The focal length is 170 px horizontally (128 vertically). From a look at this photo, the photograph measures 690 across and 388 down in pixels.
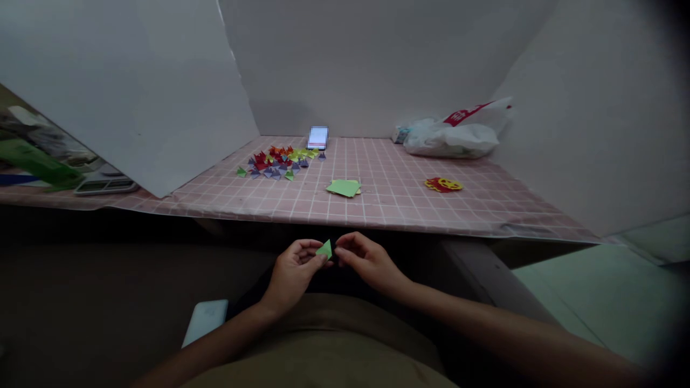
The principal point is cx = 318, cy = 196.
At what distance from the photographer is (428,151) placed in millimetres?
566

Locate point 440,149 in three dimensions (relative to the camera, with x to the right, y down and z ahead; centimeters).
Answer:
(40.8, -21.1, 56.2)

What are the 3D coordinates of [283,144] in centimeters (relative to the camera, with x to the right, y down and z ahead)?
(-15.2, -30.2, 71.6)

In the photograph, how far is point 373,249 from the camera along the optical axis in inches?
10.10

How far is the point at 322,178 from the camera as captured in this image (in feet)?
1.60

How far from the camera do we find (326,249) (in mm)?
295

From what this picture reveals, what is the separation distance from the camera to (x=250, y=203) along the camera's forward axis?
1.320 feet

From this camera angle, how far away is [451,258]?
33.0 cm

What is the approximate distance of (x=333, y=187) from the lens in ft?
1.44

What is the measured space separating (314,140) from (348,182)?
13.43 inches

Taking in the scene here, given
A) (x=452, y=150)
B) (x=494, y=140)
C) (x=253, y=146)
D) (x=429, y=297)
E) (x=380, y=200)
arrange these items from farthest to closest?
(x=253, y=146) > (x=452, y=150) > (x=494, y=140) > (x=380, y=200) > (x=429, y=297)

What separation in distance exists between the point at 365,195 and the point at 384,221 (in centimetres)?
10.5

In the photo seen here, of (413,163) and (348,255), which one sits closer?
(348,255)

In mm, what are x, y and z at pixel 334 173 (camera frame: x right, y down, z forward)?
(49, -99, 517)

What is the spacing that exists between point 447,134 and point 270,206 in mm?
603

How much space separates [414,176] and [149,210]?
28.05 inches

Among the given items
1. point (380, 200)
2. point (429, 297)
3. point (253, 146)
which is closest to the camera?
point (429, 297)

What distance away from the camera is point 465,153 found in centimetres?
58.6

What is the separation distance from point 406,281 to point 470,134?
59.8 centimetres

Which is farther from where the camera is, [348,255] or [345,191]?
[345,191]

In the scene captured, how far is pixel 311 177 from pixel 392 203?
242mm

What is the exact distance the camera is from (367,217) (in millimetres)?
362

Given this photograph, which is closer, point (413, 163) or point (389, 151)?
point (413, 163)
